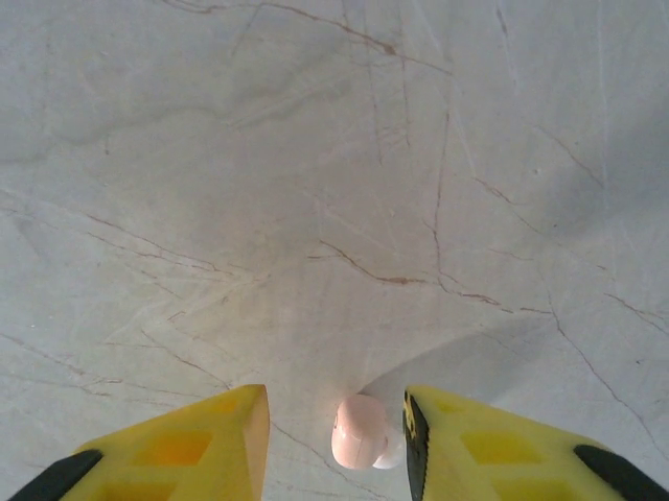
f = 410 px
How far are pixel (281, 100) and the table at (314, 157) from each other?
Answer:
about 0.5 inches
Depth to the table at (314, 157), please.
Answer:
about 3.6 inches
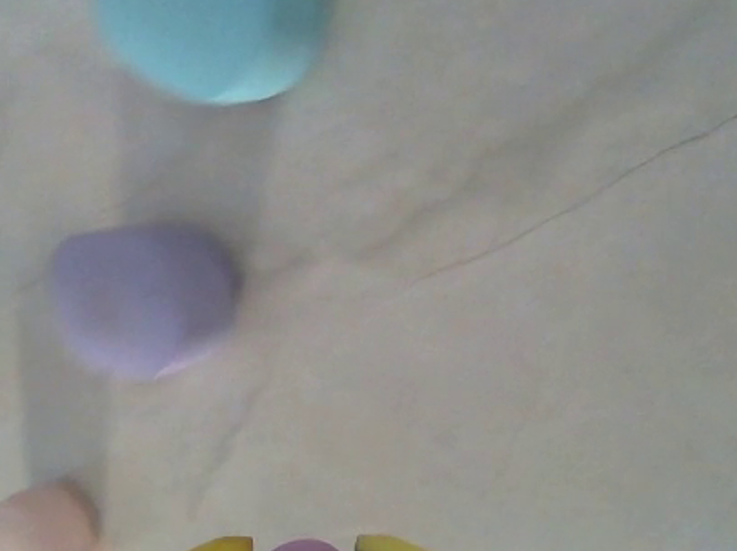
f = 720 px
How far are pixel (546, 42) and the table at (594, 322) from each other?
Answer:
about 2.1 inches
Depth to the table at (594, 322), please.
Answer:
about 5.6 inches
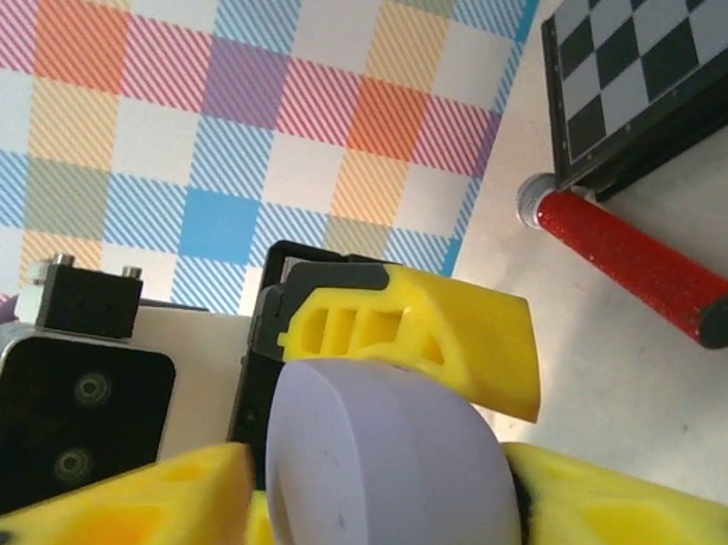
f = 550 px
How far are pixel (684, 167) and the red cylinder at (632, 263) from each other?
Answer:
about 3.2 inches
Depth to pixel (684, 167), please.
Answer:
about 14.9 inches
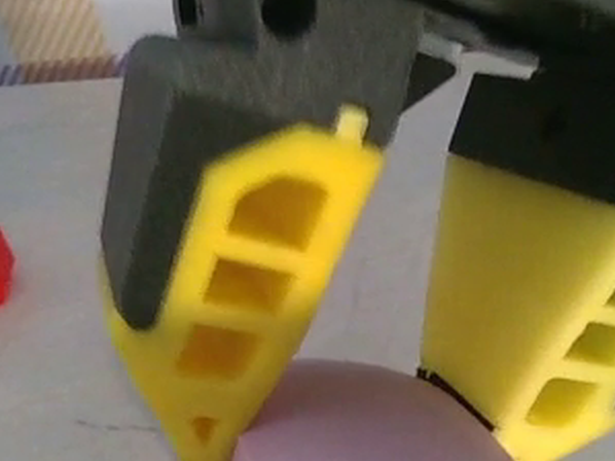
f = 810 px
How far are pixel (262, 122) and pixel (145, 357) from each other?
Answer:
about 1.4 inches
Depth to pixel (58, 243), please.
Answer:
about 15.2 inches
